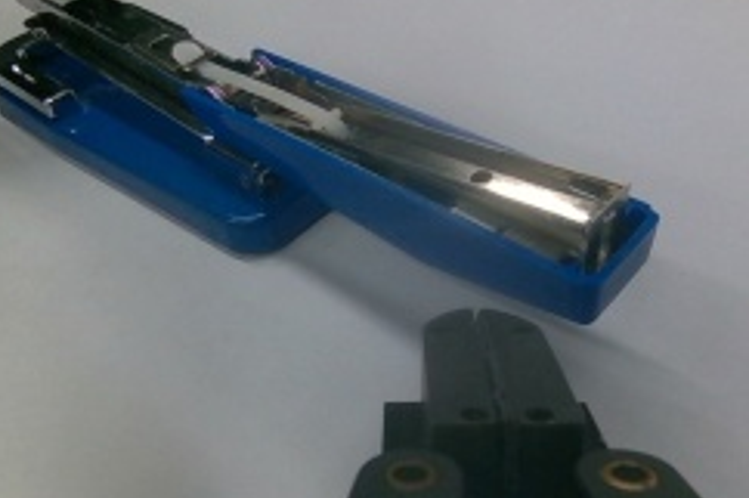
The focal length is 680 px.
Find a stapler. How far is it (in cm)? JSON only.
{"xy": [246, 143], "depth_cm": 16.0}
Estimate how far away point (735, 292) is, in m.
0.15
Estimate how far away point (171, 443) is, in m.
0.14
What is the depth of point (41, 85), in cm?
20.0
